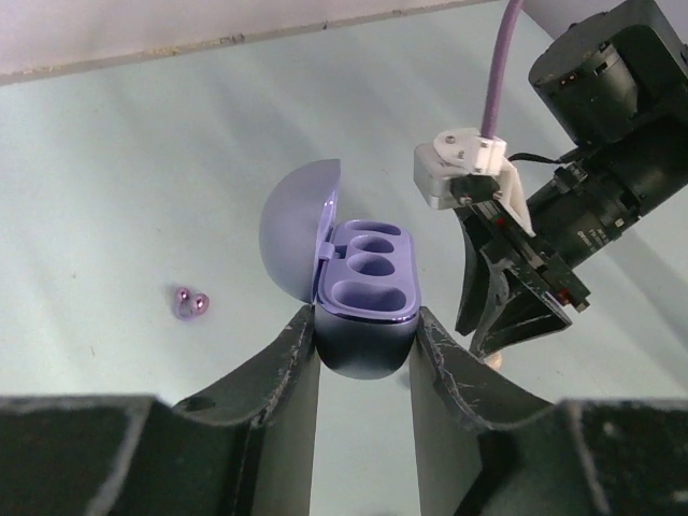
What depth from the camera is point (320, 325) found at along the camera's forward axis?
12.1cm

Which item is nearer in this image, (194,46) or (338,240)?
(338,240)

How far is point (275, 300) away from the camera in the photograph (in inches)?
16.35

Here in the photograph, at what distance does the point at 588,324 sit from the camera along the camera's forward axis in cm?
48.5

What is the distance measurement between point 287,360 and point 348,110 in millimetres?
505

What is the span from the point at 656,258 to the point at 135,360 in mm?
595

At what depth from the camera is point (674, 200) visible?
0.633m

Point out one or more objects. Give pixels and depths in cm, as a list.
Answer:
- purple case (367,296): 12.5 cm

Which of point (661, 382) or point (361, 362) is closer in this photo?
point (361, 362)

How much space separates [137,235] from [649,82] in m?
0.399

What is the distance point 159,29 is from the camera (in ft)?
1.752

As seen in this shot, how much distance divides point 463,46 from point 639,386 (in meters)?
0.527

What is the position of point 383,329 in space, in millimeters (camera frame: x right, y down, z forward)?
(10, 18, 116)

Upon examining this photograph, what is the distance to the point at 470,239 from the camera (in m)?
0.321

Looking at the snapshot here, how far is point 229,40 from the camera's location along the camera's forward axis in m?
0.587

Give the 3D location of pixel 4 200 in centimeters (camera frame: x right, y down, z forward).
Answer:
(-28.5, -4.8, 40.6)

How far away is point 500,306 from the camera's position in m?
0.310

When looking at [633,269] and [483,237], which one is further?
[633,269]
